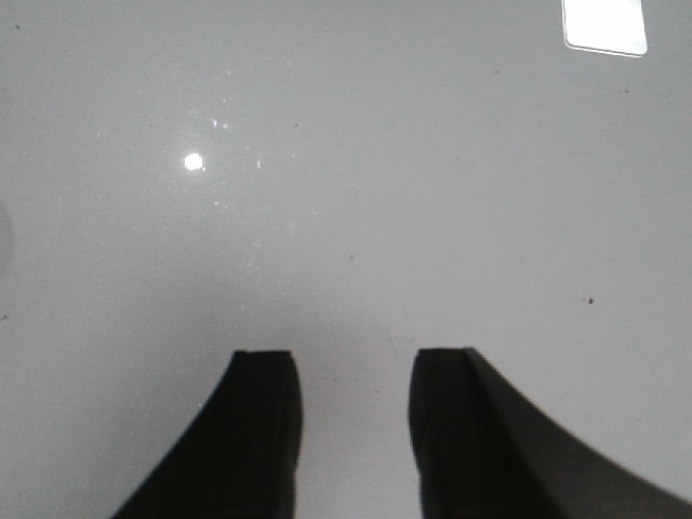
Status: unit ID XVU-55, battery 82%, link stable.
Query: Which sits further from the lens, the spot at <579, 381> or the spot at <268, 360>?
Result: spot at <579, 381>
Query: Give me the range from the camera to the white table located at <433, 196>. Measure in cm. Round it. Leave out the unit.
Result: 35
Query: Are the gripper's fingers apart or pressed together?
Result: Apart.
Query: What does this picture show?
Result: Two dark gripper fingers reach over a mostly bare, speckled grey surface, with part of a pale rounded-corner object at the top edge.
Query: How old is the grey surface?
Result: Can't tell from the photo.
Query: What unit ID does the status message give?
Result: The unit ID is XVU-55.
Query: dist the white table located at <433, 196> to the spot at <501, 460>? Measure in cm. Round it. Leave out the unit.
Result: 28
